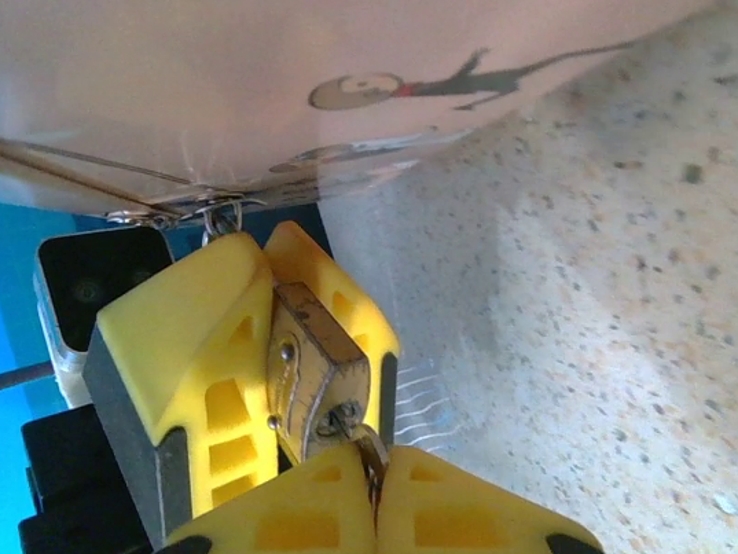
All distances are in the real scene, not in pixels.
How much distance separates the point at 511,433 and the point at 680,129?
0.15 metres

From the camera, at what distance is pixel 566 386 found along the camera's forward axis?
150 millimetres

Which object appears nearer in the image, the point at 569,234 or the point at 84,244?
the point at 569,234

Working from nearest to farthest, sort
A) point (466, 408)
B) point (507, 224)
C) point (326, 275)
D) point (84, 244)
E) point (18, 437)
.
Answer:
point (326, 275)
point (507, 224)
point (84, 244)
point (466, 408)
point (18, 437)

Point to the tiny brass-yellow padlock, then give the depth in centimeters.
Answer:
(318, 371), 9.4 centimeters

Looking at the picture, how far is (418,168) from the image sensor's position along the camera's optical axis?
22.1 cm

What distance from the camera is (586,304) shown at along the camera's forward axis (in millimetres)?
127

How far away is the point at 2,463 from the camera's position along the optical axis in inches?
25.22

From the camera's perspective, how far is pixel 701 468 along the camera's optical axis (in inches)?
4.06

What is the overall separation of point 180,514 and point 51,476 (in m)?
0.05

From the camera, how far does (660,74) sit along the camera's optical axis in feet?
0.28

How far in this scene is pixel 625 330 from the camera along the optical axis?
11.5cm

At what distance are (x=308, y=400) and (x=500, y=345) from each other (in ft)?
0.36

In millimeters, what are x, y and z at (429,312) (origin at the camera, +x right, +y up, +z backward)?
(31, -18, -276)

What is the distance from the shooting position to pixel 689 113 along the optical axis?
82 mm

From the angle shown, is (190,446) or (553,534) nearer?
(553,534)

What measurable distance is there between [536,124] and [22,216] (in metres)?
0.72

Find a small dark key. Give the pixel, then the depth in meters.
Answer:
(369, 458), 0.085 meters

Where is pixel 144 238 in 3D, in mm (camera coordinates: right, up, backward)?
(-80, 14, -193)
